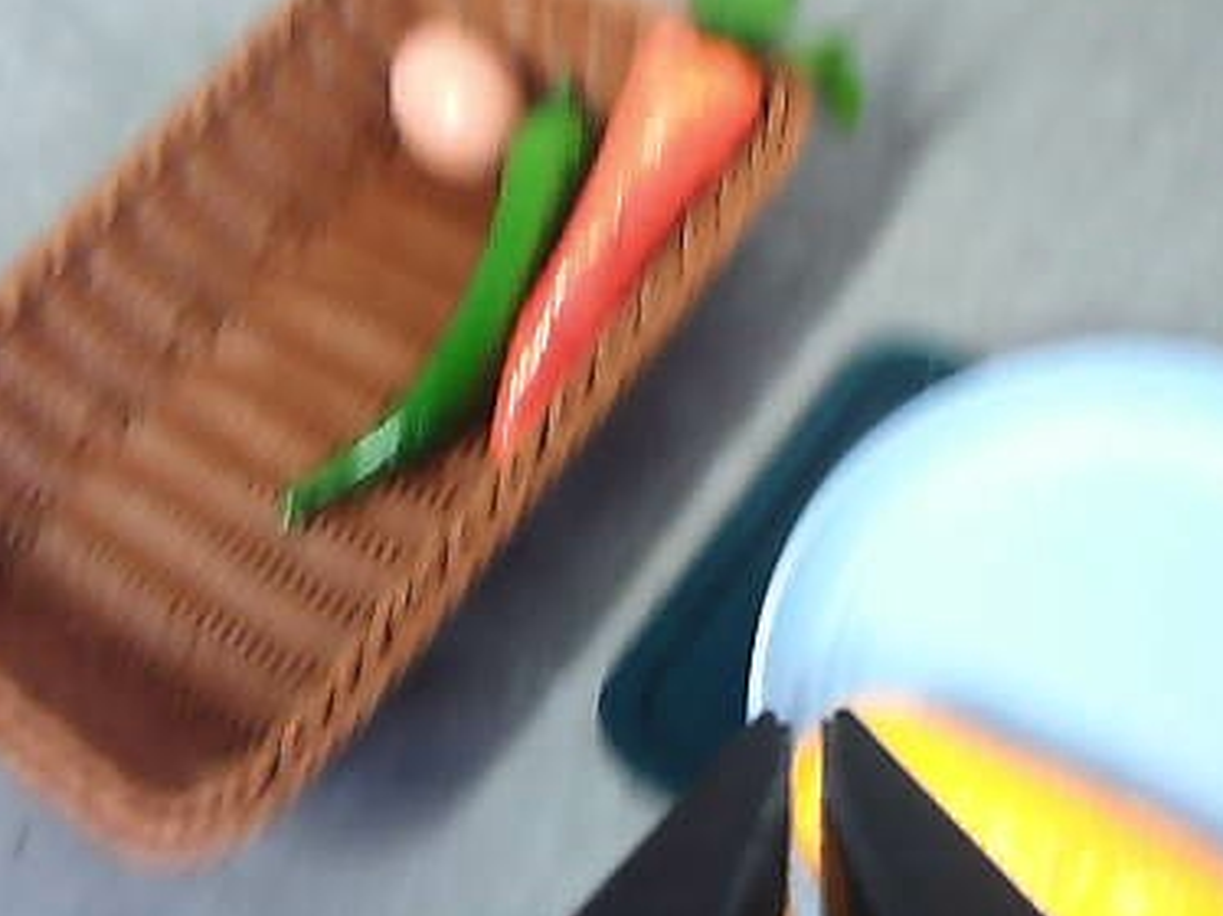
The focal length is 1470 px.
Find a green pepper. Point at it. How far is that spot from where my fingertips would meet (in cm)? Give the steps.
Where the fingertips would meet: at (809, 755), depth ≈ 12.3 cm
Green pepper: at (551, 145), depth ≈ 48.6 cm
Forward = object depth - fingertip depth = 48.6 - 12.3 = 36.3 cm
Right of the fingertips ≈ -8.2 cm
Down from the fingertips ≈ -11.4 cm
Total distance = √(forward² + right² + down²) = √(36.3² + (-8.2)² + (-11.4)²) = 38.9 cm
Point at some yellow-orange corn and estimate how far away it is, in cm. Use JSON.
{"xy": [1139, 888], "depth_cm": 34.1}
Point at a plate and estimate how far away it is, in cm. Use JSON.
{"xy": [1152, 554], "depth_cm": 42.5}
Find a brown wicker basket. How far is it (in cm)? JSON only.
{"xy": [40, 521], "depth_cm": 47.4}
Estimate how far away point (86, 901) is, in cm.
42.0
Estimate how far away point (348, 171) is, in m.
0.53
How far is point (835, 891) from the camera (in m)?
0.10
